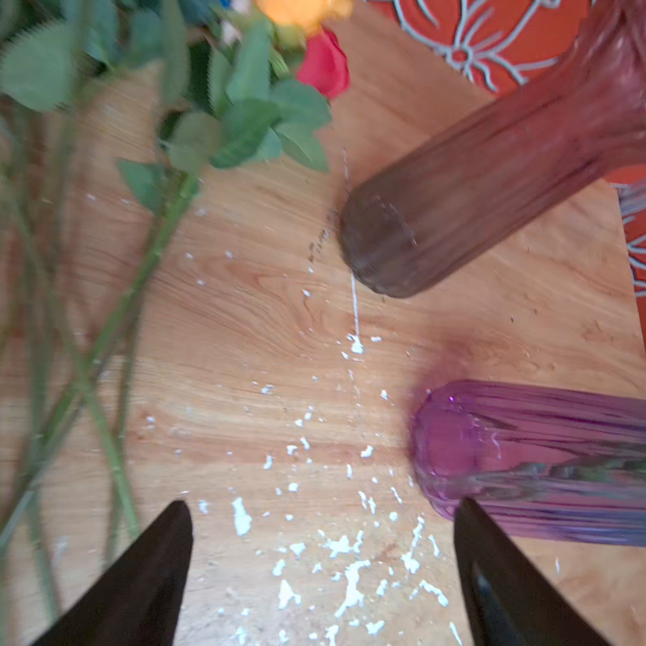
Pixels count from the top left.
Which way is the vase seen at (636, 99) from the gripper, left or right?
Right.
vertical offset, wrist-cam image, gripper line to the red rose
I need it in centimeters. A rough figure will do. Say it as you would aloud.
Up by twelve centimetres.
wrist cam says up or down from the gripper's centerline for the vase seen at (636, 99)?
Up.
In the direction the fingers point, how far is the red rose ahead of the jaws in centimeters? A rough figure will do. Say it as you would aloud.
Twenty-six centimetres.
